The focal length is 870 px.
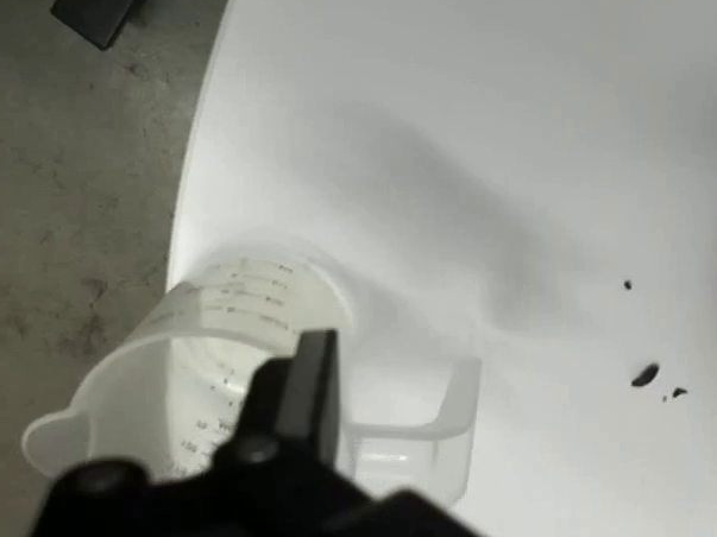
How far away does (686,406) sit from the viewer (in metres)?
0.332

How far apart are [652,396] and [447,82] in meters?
0.145

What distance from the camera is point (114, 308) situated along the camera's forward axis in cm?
121.7

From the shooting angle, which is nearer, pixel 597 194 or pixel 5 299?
pixel 597 194

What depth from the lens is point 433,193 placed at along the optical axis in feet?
1.006

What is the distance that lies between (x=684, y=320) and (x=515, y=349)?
0.063 meters

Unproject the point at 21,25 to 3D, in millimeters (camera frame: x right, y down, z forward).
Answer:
(-402, -292, 1072)

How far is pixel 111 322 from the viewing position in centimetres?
122.6

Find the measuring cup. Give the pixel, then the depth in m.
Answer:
(224,332), 0.244 m

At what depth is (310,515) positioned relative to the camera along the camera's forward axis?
103 mm

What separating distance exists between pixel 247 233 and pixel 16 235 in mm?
958

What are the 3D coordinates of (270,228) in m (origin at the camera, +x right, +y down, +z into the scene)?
(-0.032, -0.014, 0.318)

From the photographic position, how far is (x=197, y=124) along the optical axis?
0.305 m

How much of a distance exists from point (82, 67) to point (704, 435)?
94.0 centimetres

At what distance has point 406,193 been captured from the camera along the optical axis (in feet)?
1.009

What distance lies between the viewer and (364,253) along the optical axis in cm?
31.8

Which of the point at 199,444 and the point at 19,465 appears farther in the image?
the point at 19,465

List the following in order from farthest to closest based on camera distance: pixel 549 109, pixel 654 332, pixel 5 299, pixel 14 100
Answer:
1. pixel 5 299
2. pixel 14 100
3. pixel 654 332
4. pixel 549 109
